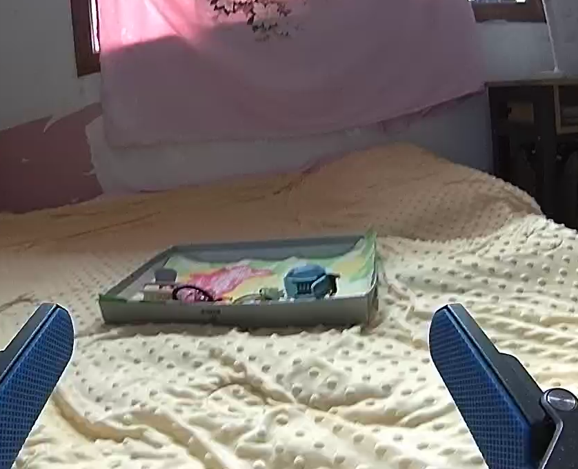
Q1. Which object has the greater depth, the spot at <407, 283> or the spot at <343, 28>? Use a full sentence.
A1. Given the spot at <407, 283> and the spot at <343, 28>, the farther one from the lens is the spot at <343, 28>.

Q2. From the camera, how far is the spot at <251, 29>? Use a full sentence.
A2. The range from the camera to the spot at <251, 29> is 4.2 ft.

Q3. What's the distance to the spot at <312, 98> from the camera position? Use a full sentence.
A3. The distance from the camera to the spot at <312, 98> is 4.4 ft.

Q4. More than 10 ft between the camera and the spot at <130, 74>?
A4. no

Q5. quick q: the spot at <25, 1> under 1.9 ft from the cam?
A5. no

